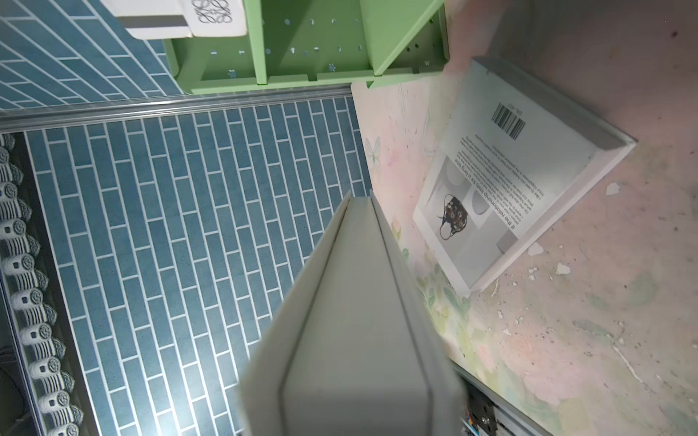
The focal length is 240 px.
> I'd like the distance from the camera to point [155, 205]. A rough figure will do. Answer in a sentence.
The camera depth at point [155, 205] is 65 centimetres.
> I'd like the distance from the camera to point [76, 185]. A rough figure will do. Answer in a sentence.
The camera depth at point [76, 185] is 61 centimetres.
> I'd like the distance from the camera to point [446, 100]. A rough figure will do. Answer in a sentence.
The camera depth at point [446, 100] is 39 centimetres.
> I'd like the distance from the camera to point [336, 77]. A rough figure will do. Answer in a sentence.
The camera depth at point [336, 77] is 32 centimetres.
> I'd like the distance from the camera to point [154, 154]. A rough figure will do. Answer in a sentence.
The camera depth at point [154, 154] is 66 centimetres.
